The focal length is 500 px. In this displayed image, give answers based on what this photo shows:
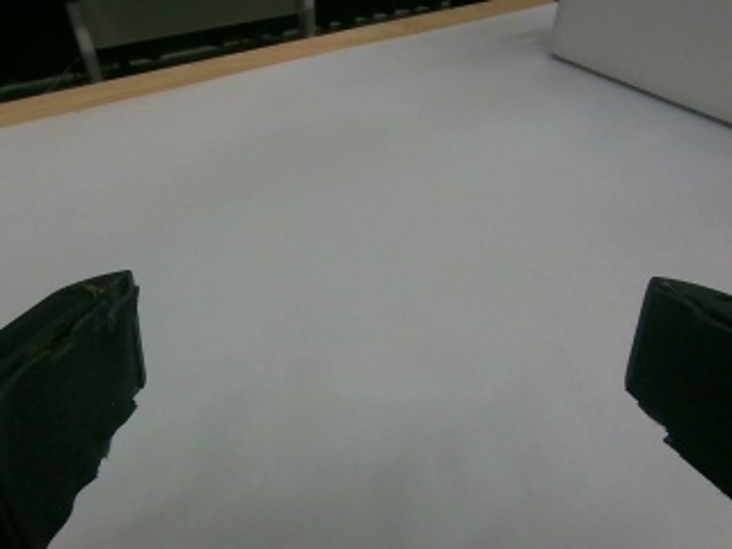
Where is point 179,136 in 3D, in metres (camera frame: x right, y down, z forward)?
(-0.125, -0.093, 0.325)

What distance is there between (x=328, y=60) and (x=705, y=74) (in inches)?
11.10

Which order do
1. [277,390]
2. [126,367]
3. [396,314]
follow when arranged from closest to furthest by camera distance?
[126,367] < [277,390] < [396,314]

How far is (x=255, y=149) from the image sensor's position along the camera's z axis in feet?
1.034

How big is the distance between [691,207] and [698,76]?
133 millimetres

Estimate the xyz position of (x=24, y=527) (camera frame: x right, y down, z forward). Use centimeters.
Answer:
(-4.2, 3.1, 5.9)

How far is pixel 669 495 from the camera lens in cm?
16.5

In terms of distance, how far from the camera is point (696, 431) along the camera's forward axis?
80mm

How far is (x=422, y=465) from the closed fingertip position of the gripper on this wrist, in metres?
0.079

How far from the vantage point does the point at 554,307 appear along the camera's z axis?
0.224 meters

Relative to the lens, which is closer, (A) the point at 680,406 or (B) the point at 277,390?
(A) the point at 680,406

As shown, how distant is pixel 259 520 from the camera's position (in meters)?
0.151

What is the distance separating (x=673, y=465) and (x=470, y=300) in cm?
9.4

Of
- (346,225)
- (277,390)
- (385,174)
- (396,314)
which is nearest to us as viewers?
(277,390)

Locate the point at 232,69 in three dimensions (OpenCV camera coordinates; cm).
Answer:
(-12.3, -18.8, 44.9)

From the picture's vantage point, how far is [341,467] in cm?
16.5

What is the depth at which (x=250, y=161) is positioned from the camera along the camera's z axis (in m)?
0.304

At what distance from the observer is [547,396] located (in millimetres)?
190

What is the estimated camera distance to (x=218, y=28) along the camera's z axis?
5.443 feet

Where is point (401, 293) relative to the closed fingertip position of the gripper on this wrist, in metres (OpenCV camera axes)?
(0.012, 0.001, 0.112)

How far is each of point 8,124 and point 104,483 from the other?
1.074ft

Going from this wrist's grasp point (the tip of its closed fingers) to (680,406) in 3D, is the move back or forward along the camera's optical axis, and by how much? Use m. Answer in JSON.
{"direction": "back", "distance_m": 0.032}

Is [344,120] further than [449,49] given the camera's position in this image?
No

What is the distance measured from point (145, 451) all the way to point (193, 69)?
39.0 centimetres

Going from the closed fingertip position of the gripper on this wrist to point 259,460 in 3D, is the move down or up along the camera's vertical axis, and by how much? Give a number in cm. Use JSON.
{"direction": "down", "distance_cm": 5.5}

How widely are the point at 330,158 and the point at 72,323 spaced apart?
253 mm

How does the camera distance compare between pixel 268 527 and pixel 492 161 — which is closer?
pixel 268 527
